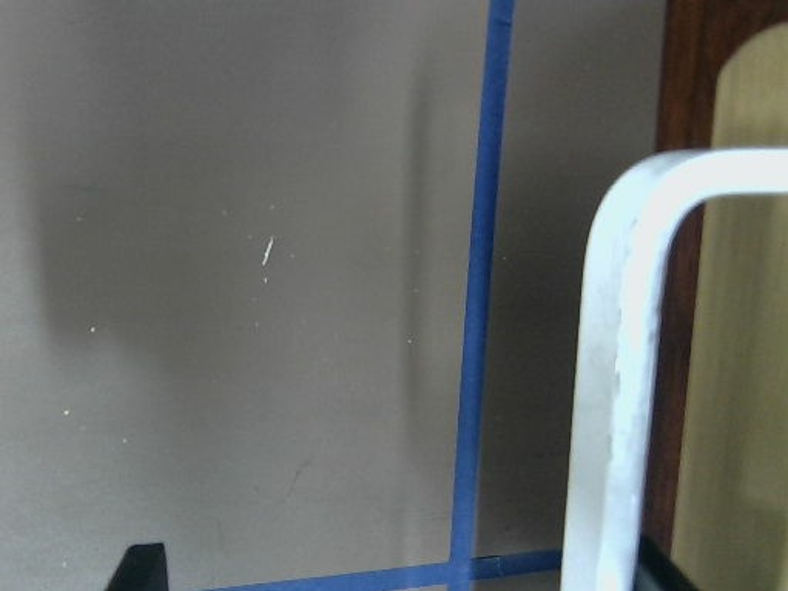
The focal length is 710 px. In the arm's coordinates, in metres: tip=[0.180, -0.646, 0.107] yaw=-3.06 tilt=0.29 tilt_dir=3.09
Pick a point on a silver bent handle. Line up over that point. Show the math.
Silver bent handle: at (640, 212)
Spot straight below the gripper: (276, 413)
Offset right in the image ≈ 0.037 m
Offset up in the image ≈ 0.076 m
Image right, in the arm's axes = (cos(yaw), sin(yaw)) = (cos(-3.06), sin(-3.06)) = (-0.997, -0.082)
Image up, in the arm's axes = (-sin(yaw), cos(yaw)) = (0.082, -0.997)
Move = offset right · image right + offset up · image up = 0.037 · (-0.997, -0.082) + 0.076 · (0.082, -0.997) = (-0.031, -0.079) m
Target = tip + move = (0.180, -0.646) + (-0.031, -0.079) = (0.149, -0.725) m
Length of the move = √((-0.031)² + (-0.079)²) = 0.085 m
Lined up already (within 0.02 m)? 0.085 ≥ 0.02, so no
